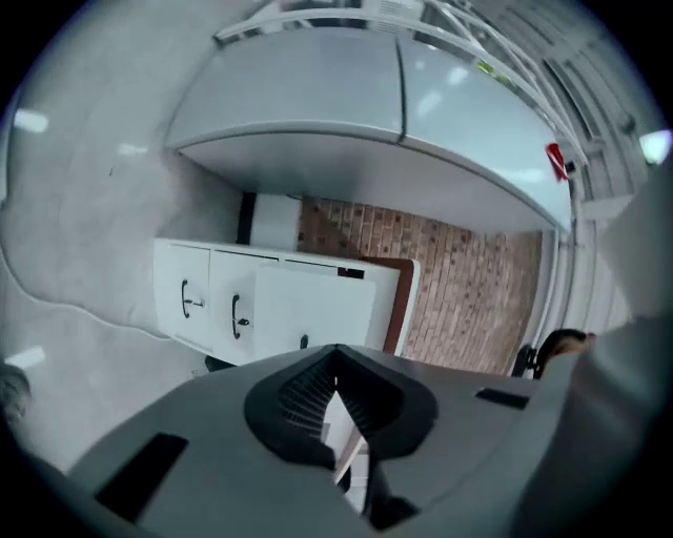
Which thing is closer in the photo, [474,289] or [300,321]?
[300,321]

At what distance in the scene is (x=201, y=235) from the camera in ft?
1.755

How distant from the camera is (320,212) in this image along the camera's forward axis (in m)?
0.859

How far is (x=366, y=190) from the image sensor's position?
607 mm

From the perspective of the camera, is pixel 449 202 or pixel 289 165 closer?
pixel 289 165

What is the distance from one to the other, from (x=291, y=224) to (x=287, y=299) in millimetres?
690

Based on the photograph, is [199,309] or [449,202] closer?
[199,309]

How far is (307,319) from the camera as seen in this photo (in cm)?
21.9

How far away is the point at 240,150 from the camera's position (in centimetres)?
36.2

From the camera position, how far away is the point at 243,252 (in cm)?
32.8

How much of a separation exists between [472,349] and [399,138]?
1455 mm

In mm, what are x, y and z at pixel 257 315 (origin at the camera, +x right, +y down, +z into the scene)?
(-120, 74, 221)

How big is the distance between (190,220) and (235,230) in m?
0.320

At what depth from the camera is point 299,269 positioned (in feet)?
1.066

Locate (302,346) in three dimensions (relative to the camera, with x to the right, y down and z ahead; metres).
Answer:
(-0.049, 0.114, 0.211)

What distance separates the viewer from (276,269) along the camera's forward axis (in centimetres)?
21.4

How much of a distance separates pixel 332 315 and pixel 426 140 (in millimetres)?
385
